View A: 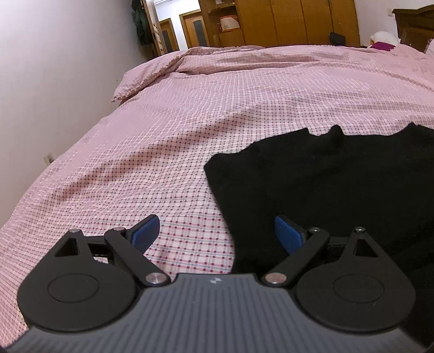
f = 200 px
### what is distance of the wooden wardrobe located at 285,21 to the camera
The wooden wardrobe located at 285,21 appears at a camera distance of 75.9 inches.

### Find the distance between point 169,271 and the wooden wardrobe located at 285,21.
The 3D distance between point 169,271 and the wooden wardrobe located at 285,21 comes to 109.4 inches.

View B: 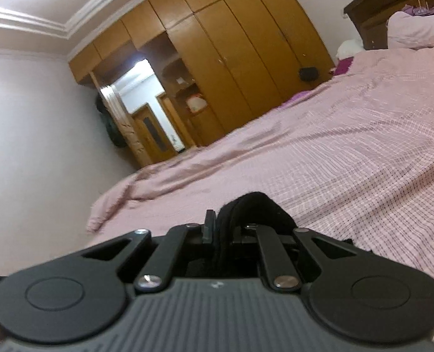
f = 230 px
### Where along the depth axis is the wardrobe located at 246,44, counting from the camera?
The wardrobe located at 246,44 appears at a camera distance of 95.0 inches.

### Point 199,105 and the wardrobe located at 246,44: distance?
The 3D distance between point 199,105 and the wardrobe located at 246,44 comes to 38.2 inches.

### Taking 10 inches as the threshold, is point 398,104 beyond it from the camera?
yep

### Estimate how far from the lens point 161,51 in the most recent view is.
Along the camera's viewing axis, point 161,51 in the most recent view is 111.5 inches out.

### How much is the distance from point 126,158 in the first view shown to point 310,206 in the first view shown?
Point 126,158 in the first view shown and point 310,206 in the first view shown sit about 10.7 inches from each other.

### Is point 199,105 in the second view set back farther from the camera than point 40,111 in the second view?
yep

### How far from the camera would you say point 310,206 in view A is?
Along the camera's viewing axis, point 310,206 in view A is 6.6 inches out.

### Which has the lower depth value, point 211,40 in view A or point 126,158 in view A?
Of point 211,40 in view A and point 126,158 in view A, the one in front from the camera's view is point 126,158 in view A.

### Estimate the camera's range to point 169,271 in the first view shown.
Point 169,271 in the first view shown sits 6.0 inches from the camera.

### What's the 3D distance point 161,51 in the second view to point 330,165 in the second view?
Going straight from point 161,51 in the second view to point 330,165 in the second view covers 121.6 inches.

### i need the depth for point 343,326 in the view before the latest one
Point 343,326 in the view before the latest one has a depth from the camera of 1.4 inches.

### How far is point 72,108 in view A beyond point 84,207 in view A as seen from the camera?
From the camera, point 72,108 in view A is more distant than point 84,207 in view A by 47.1 inches.

